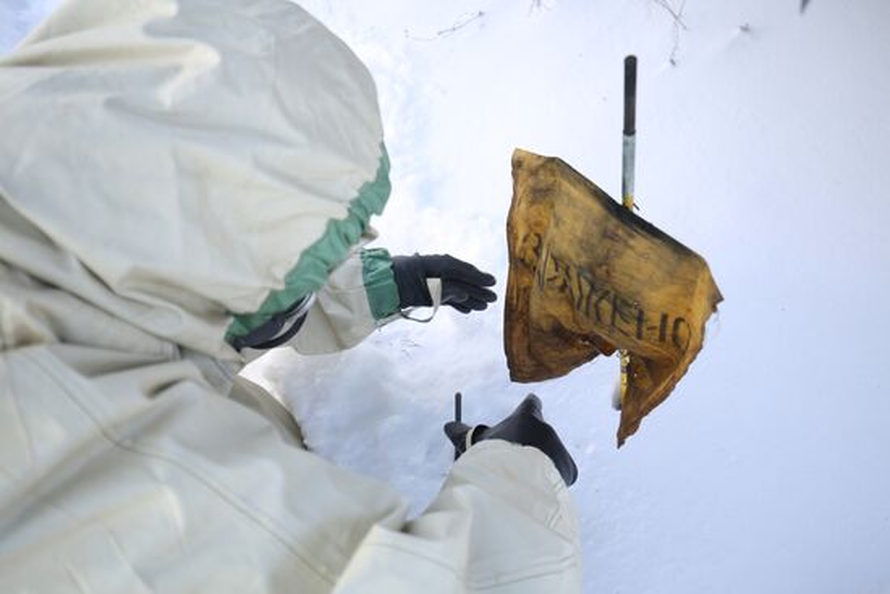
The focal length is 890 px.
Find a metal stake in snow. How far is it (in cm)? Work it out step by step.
Position in the image: (627, 185)
Endpoints: (620, 408), (630, 55)
Apparent span = sqrt((630 - 620)^2 + (408 - 55)^2) = 353 px
Actual span: about 43.4 cm
Distance = focal length * actual span / apparent span = 890 * 43.4 / 353 = 109.4 cm
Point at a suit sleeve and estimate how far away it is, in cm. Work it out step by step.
Position in the image: (350, 305)
Endpoints: (306, 353), (390, 259)
Apparent span = sqrt((390 - 306)^2 + (353 - 259)^2) = 126 px
Actual span: about 20.0 cm
Distance = focal length * actual span / apparent span = 890 * 20.0 / 126 = 141.3 cm
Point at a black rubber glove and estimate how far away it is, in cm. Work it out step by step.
Position in the image: (521, 434)
Endpoints: (447, 423), (573, 460)
Apparent span = sqrt((573 - 447)^2 + (460 - 423)^2) = 131 px
Actual span: about 18.5 cm
Distance = focal length * actual span / apparent span = 890 * 18.5 / 131 = 125.7 cm
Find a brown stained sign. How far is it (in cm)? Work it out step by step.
Position in the image: (597, 287)
Endpoints: (513, 154), (675, 384)
Apparent span = sqrt((675 - 513)^2 + (384 - 154)^2) = 281 px
Actual span: about 36.5 cm
Distance = focal length * actual span / apparent span = 890 * 36.5 / 281 = 115.6 cm
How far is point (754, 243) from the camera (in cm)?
146.8
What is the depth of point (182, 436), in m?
0.844
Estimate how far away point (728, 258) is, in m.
1.470
